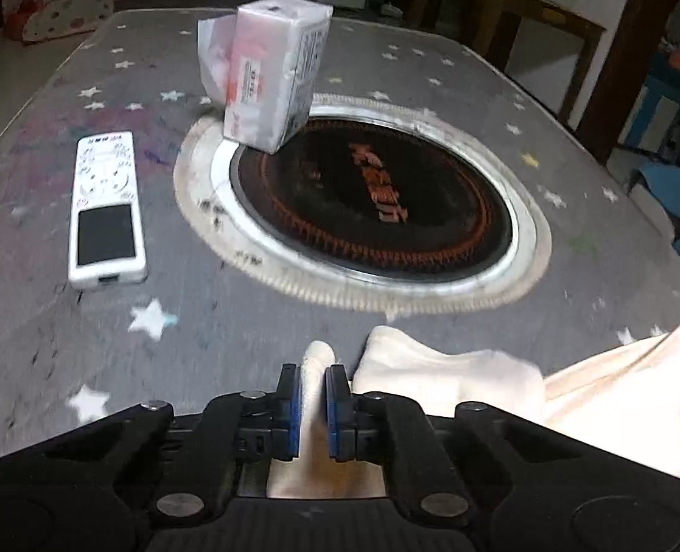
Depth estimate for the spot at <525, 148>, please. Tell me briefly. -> It's 49.0 cm away.
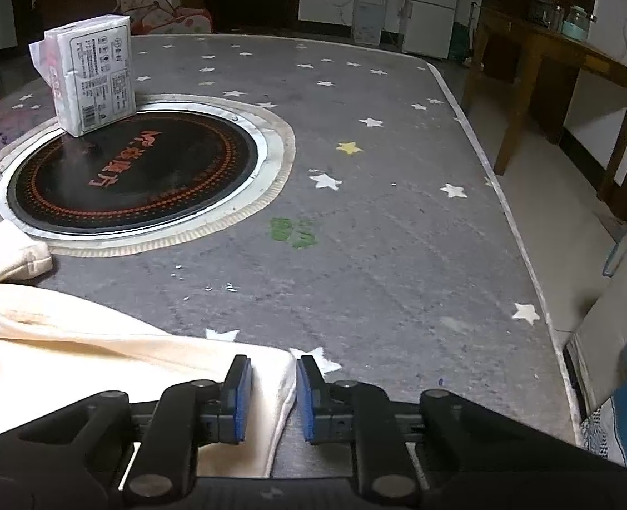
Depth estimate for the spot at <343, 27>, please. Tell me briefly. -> It's 412.4 cm away.
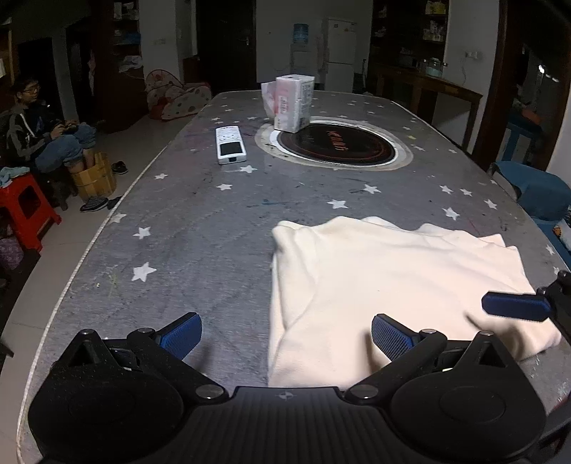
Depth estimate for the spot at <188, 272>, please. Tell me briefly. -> It's 23.7 cm away.
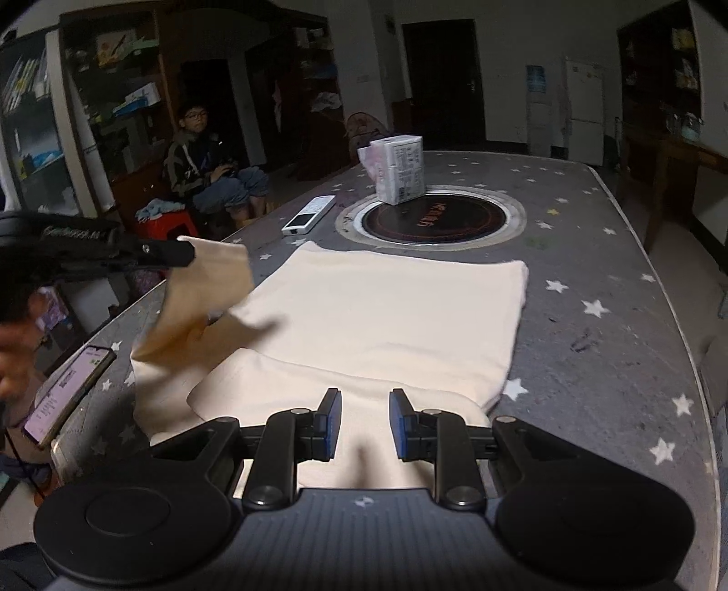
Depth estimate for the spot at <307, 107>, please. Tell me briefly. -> It's 337.5 cm away.
